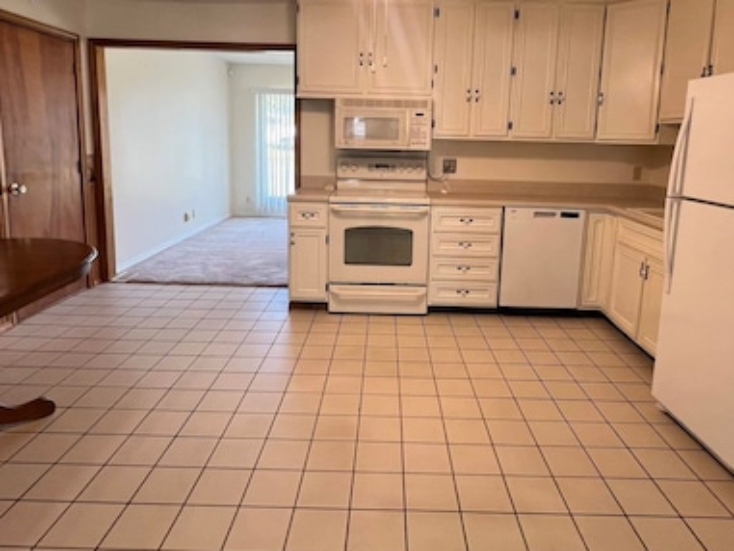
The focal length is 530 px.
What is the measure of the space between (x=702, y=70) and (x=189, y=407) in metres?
3.31

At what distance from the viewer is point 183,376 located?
2.88 m

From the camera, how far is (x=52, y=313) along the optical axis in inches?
149

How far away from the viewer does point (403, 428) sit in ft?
7.88

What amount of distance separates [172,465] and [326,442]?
1.96 feet

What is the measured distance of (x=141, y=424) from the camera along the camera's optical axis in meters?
2.44

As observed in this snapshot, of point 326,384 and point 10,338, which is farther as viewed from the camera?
point 10,338

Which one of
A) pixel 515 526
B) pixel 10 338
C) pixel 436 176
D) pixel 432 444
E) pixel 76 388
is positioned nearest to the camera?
pixel 515 526

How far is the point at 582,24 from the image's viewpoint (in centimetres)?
349

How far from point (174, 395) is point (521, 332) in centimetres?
215

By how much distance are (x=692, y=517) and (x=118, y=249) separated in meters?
4.53

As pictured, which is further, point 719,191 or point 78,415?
point 78,415

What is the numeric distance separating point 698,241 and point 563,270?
1.54 metres

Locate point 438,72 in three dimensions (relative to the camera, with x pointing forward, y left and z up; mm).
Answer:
(3651, -525, 1491)

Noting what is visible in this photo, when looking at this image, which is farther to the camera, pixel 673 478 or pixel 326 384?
pixel 326 384

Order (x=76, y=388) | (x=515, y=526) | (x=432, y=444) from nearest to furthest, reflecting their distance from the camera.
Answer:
(x=515, y=526)
(x=432, y=444)
(x=76, y=388)

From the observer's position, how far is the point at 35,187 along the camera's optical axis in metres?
3.60

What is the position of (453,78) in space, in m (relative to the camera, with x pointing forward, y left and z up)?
(3.65, -0.64, 1.45)

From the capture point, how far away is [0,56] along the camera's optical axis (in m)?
3.15

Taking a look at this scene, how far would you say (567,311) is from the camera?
385 cm

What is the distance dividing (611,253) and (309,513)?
260 cm

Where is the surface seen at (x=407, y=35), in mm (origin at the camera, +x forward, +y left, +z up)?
(3589, -297, 1739)

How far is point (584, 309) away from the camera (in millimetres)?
3756
